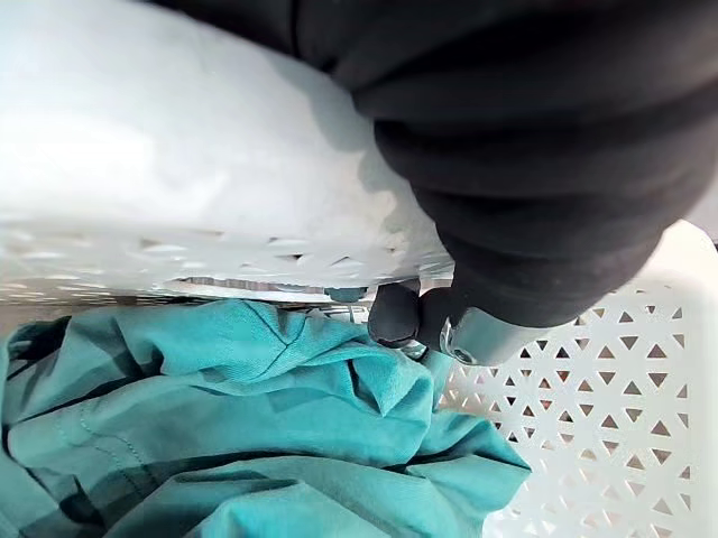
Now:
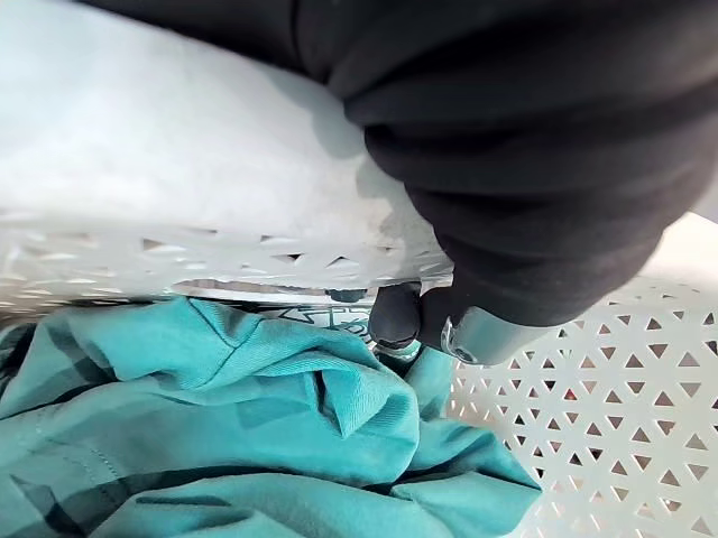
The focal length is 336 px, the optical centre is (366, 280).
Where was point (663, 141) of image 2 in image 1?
on the gripper
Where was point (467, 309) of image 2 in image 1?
on the gripper
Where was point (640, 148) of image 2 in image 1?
on the gripper
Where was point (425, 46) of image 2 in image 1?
on the gripper
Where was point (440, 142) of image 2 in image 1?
on the gripper
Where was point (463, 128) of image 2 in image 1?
on the gripper
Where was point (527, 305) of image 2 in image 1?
on the gripper
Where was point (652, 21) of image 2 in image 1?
on the gripper
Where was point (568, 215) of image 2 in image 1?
on the gripper
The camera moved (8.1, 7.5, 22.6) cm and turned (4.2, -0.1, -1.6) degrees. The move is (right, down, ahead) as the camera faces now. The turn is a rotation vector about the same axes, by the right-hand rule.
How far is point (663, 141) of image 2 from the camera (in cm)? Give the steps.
In image 1: it moves with the camera, so can't triangulate
Depth: about 4.2 cm
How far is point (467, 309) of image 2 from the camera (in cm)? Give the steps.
In image 1: it moves with the camera, so can't triangulate
Depth: about 8.6 cm
